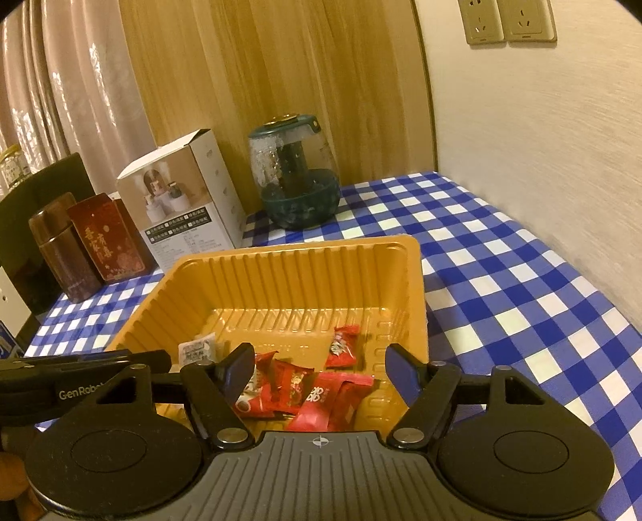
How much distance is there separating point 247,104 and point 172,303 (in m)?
0.350

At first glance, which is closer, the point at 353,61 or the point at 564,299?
the point at 564,299

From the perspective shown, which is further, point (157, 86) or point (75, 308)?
point (75, 308)

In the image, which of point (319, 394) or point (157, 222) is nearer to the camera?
point (319, 394)

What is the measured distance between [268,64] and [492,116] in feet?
1.185

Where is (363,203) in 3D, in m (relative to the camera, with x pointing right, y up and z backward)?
(0.071, 0.097, -0.498)

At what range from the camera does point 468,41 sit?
311mm

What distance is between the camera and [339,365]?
237mm

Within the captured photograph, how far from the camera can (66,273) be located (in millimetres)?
412

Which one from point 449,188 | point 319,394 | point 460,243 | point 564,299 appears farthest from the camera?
point 449,188

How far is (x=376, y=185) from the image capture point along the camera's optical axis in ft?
1.810

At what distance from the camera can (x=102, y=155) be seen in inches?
45.59

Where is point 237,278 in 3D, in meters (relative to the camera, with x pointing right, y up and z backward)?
(-0.092, -0.020, -0.324)

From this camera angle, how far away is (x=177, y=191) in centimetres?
37.3

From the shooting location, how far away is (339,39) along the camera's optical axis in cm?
41.5

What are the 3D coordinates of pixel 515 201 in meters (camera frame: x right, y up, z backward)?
(0.276, 0.088, -0.358)

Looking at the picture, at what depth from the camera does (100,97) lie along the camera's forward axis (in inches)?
38.89

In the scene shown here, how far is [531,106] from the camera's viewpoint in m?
0.261

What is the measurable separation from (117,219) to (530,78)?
619mm

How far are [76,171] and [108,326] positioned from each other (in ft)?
2.206

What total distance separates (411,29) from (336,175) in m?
0.332

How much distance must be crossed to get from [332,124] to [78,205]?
1.529 feet

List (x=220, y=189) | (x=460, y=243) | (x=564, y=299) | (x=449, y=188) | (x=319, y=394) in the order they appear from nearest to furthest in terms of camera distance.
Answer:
(x=319, y=394)
(x=564, y=299)
(x=460, y=243)
(x=220, y=189)
(x=449, y=188)
